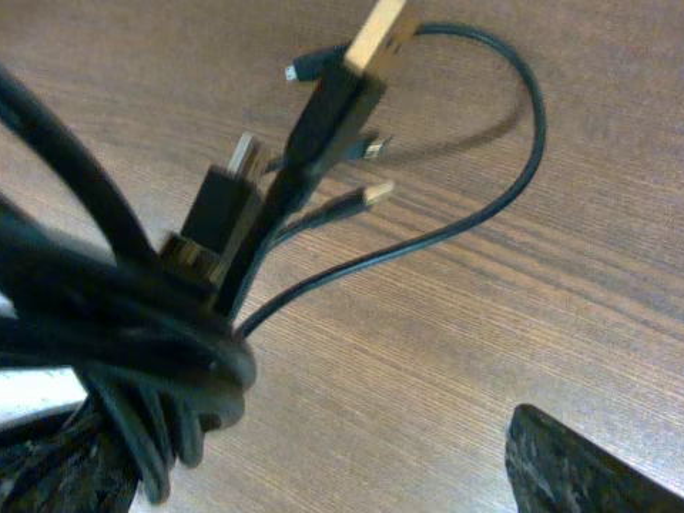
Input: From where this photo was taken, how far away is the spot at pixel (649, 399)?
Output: 0.233 m.
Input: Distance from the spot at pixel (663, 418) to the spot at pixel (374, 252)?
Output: 0.169 m.
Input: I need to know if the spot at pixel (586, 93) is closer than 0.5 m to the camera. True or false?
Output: True.
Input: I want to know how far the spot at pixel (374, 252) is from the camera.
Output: 0.278 m.
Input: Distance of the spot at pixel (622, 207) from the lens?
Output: 0.243 m.
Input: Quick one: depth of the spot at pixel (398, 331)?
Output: 0.271 m.
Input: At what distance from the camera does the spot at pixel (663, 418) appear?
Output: 0.231 m.
